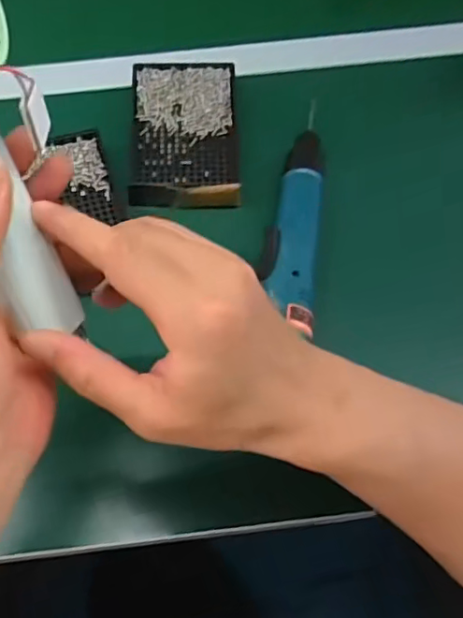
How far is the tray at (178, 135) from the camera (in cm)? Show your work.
Opposite edges: (184, 63), (184, 208)
Actual size ≈ 12.0 cm
Size in the image = 208 - 63 = 145 px
Focal length ≈ 570 px
Distance from the camera = focal length · actual size / size in the image = 570 · 12.0 / 145 = 47.2 cm
